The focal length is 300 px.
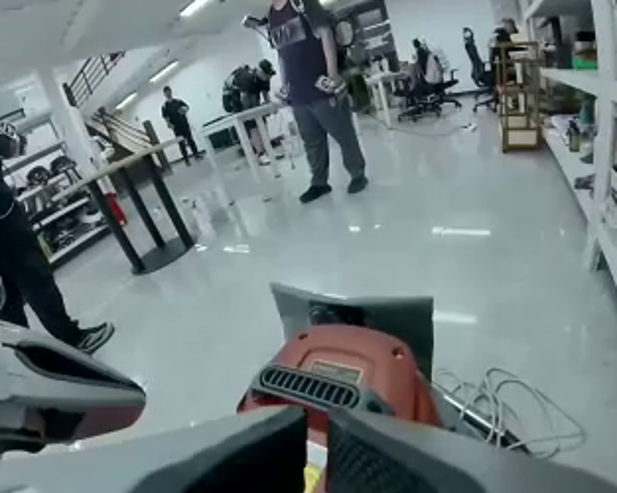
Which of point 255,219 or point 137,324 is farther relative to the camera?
point 255,219

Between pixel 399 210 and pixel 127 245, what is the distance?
5.980ft

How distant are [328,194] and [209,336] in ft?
4.72

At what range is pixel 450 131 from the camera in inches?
118.50

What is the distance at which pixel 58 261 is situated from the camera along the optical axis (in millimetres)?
3075

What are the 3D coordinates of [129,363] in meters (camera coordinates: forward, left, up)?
(1.110, 0.776, -0.499)

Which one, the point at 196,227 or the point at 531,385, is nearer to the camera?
the point at 531,385

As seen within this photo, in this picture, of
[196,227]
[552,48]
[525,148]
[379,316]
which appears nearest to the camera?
[379,316]

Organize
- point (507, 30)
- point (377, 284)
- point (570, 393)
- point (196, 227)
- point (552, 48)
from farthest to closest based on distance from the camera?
point (507, 30)
point (196, 227)
point (552, 48)
point (377, 284)
point (570, 393)

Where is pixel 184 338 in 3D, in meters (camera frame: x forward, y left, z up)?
(1.165, 0.527, -0.385)

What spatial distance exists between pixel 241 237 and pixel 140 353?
3.326 ft

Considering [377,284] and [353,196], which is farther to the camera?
[353,196]

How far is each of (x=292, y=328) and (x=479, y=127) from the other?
10.980ft

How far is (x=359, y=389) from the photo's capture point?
0.23 m

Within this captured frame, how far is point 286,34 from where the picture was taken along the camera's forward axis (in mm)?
1600

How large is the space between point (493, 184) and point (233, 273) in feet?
5.17

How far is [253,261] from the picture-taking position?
1.60 metres

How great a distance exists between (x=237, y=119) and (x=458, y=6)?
4.68 metres

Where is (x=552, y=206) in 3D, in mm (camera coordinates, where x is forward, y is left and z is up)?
(1168, -1168, 205)

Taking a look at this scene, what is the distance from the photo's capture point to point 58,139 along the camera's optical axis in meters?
3.21

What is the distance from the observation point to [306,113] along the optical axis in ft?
6.35

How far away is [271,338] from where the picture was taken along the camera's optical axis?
101.3 cm

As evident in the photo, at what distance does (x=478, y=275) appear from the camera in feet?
3.17
